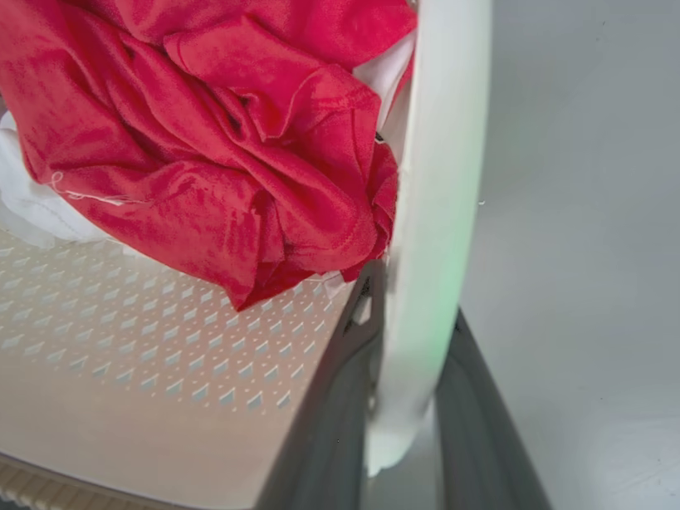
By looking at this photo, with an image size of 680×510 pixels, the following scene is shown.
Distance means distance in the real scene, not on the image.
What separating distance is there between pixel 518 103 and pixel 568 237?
8.6 centimetres

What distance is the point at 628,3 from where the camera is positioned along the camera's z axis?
18.0 centimetres

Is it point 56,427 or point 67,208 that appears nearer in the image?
point 56,427

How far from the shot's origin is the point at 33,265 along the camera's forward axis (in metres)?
0.251

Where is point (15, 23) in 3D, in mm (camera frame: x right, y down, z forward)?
(-149, -106, 197)

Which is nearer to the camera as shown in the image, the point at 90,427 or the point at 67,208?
the point at 90,427

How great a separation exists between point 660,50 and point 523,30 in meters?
0.071

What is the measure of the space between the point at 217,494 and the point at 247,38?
0.184 m

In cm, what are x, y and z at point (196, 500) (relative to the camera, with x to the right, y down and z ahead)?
(-4.9, 8.4, 14.6)

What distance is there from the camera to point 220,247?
236 millimetres

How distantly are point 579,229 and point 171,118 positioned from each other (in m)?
0.233

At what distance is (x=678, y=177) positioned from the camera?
0.201 meters

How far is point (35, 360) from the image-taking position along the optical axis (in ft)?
0.663

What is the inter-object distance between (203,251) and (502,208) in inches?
6.92

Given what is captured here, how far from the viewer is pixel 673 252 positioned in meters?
0.218

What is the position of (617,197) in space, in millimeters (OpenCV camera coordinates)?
(160, -34, 215)

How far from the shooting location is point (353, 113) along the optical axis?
20.6 centimetres

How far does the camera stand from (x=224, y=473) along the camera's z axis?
15.8cm

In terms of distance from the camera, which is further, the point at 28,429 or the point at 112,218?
the point at 112,218

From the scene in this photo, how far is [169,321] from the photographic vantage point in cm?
23.5

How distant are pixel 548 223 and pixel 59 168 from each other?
266mm
